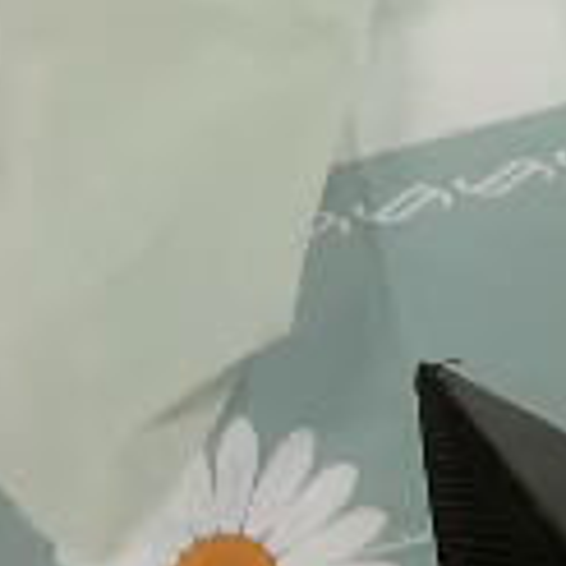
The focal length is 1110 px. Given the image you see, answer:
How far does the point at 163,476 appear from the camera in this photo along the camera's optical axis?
1.266ft

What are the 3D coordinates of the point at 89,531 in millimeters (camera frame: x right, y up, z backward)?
(-68, -87, -388)

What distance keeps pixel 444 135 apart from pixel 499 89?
24 millimetres

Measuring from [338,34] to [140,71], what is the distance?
0.216 feet

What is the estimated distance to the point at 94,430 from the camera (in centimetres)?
38.1

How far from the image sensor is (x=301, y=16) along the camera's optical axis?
35.9cm

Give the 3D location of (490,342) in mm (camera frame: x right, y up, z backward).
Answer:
(71, -20, -387)

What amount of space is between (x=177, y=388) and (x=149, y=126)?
0.296ft

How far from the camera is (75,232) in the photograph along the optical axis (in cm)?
36.7

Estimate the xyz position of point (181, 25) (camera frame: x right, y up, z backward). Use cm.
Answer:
(-3.3, 8.4, -35.6)

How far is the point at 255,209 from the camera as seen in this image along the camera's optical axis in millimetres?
370

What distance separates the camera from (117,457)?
383 millimetres

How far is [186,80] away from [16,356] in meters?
0.110

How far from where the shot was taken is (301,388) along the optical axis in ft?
1.261

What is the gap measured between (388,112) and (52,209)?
116 mm

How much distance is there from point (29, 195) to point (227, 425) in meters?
0.104

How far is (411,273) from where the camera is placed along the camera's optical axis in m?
0.380

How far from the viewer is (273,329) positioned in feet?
1.243
